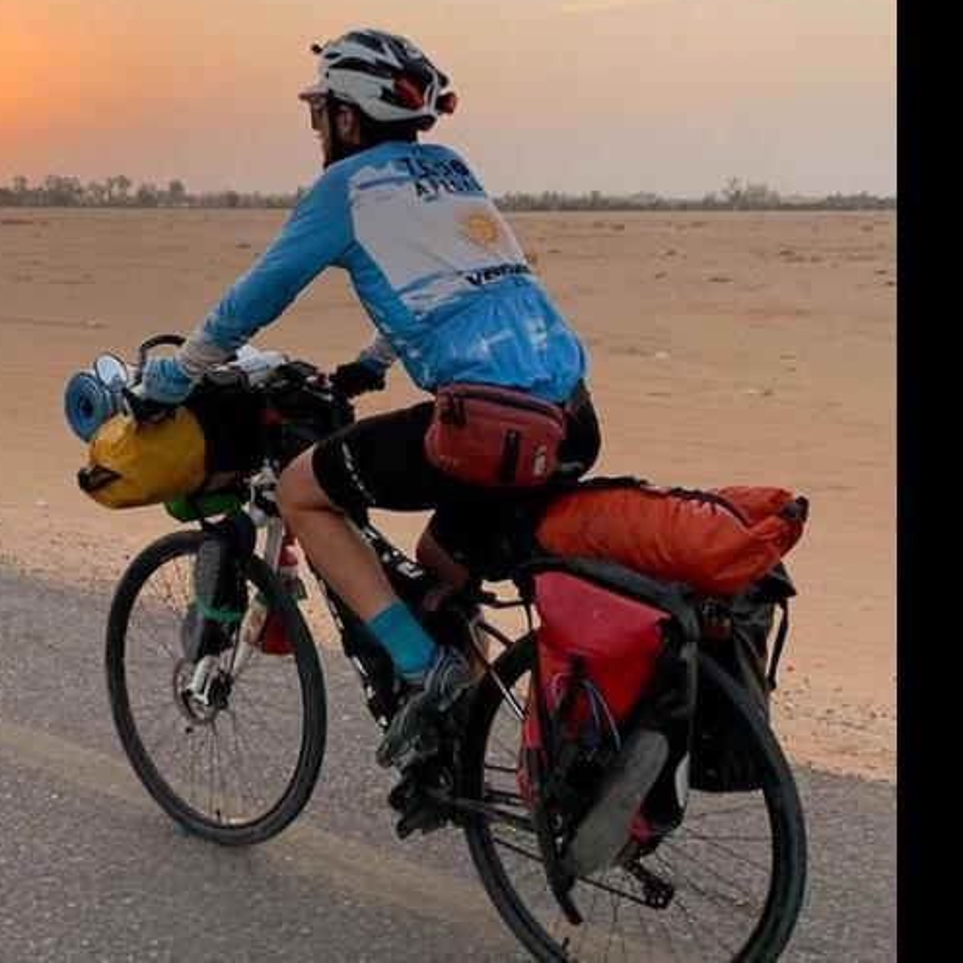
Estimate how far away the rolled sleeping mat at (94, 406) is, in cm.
486.3
